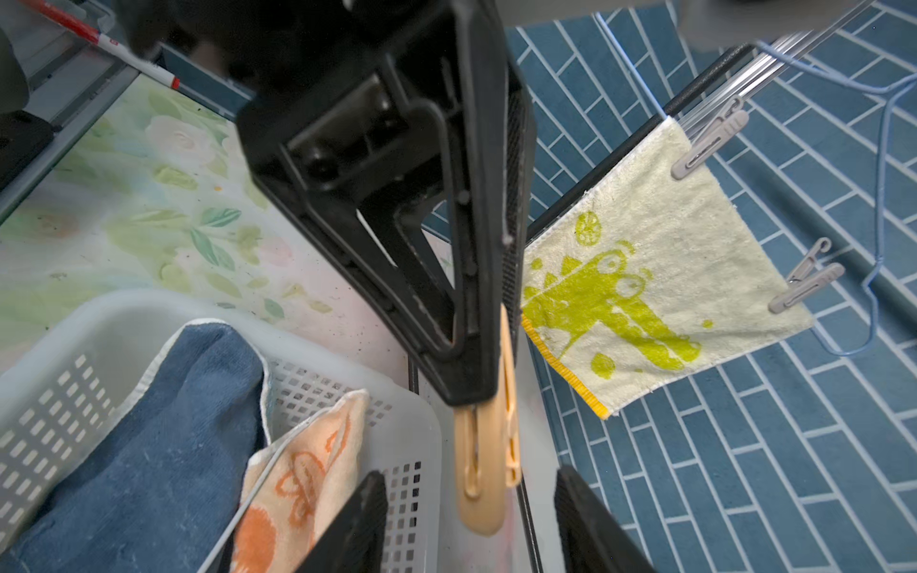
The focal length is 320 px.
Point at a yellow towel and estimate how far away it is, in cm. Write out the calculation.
Position in the image: (651, 277)
Endpoints: (582, 198), (700, 369)
Apparent size = sqrt((700 - 582)**2 + (369 - 198)**2) = 208 px
True size ~ 22.8 cm
Depth = focal length * true size / apparent size = 320 * 22.8 / 208 = 35.1 cm
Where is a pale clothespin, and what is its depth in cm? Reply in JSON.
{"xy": [730, 120], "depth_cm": 25.7}
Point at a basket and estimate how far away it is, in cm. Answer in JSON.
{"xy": [100, 331], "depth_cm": 19.1}
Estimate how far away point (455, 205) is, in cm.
7.5
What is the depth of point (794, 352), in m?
0.438
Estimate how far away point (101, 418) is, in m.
0.221
